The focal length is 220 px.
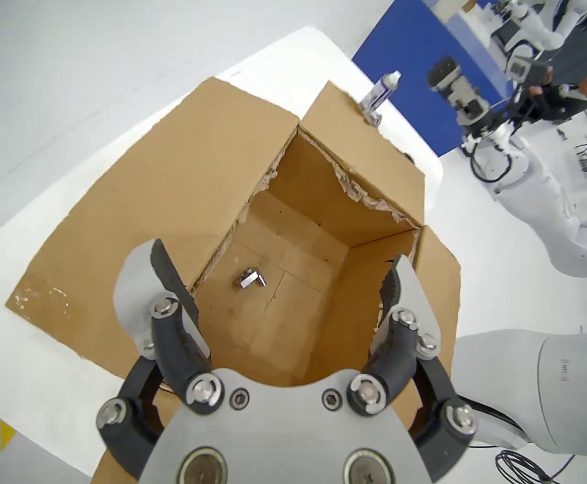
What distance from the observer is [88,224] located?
16.8cm

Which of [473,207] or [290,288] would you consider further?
[473,207]

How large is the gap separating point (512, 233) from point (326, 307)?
3.071 metres

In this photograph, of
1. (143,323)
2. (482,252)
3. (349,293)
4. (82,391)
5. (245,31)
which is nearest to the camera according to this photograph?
(143,323)

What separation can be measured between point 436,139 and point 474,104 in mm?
714

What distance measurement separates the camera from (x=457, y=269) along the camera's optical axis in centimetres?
34.0

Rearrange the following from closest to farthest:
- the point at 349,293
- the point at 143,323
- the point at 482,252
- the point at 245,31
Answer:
the point at 143,323 → the point at 349,293 → the point at 245,31 → the point at 482,252

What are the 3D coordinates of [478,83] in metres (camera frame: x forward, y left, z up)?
(0.734, -0.709, 0.599)

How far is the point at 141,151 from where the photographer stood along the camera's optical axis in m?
0.197

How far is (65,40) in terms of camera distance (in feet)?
2.964

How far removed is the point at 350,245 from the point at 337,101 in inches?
9.70

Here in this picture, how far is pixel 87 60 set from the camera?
0.935 m

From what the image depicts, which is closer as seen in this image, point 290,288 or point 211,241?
point 211,241

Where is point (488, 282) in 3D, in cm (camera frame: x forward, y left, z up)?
(182.9, -178.3, -30.9)

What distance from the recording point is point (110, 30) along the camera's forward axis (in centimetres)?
100.4

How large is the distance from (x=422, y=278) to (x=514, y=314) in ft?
8.588

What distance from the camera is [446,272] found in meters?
0.321

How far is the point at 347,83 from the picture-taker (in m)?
0.586

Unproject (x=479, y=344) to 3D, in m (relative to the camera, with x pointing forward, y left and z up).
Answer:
(0.462, -0.434, -0.219)

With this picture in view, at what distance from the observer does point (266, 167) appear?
23.2 centimetres

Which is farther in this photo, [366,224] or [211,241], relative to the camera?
[366,224]

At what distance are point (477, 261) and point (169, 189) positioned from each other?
2407mm

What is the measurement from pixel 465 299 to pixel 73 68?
278.0 centimetres
